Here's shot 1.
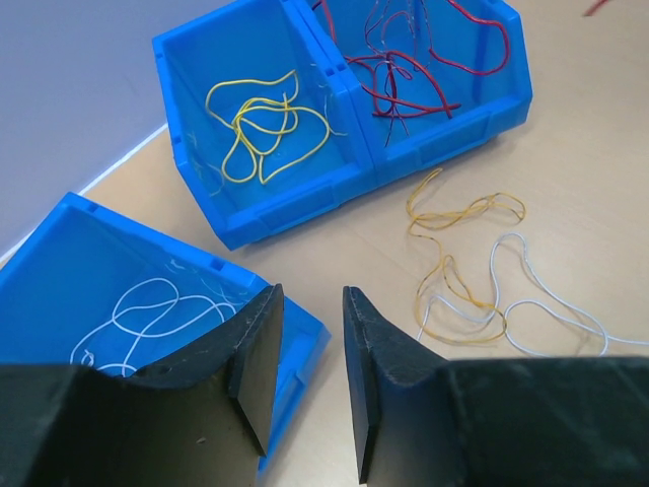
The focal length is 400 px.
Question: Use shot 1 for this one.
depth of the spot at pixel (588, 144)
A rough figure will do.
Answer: 371 mm.

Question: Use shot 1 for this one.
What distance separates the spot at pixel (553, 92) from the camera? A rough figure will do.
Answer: 409 mm.

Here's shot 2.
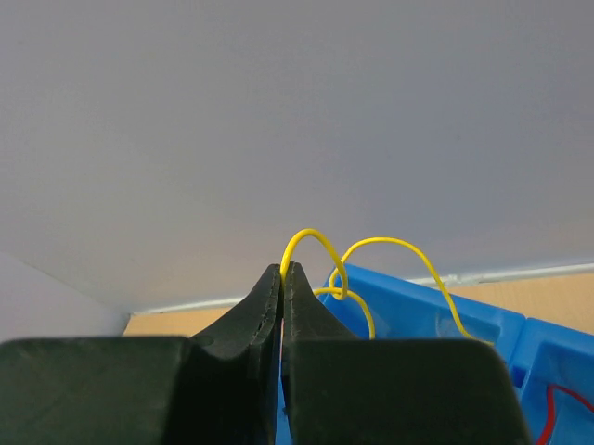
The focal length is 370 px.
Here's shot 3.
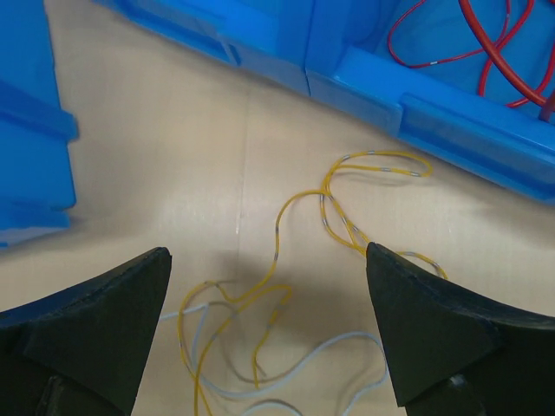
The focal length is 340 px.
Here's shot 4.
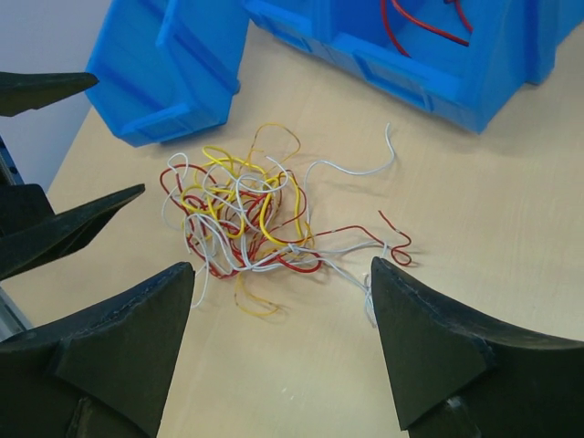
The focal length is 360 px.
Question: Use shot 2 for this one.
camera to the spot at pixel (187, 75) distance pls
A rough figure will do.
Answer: 248 mm.

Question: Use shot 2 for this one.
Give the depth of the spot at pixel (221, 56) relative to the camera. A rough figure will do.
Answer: 231 mm.

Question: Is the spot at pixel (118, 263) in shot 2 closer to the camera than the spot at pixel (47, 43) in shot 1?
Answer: No.

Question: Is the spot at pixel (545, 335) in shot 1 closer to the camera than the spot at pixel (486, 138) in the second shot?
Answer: No.

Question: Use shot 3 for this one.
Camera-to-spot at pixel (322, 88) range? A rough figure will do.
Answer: 144 mm.

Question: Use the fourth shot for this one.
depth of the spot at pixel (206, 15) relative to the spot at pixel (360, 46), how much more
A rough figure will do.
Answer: 116 mm.

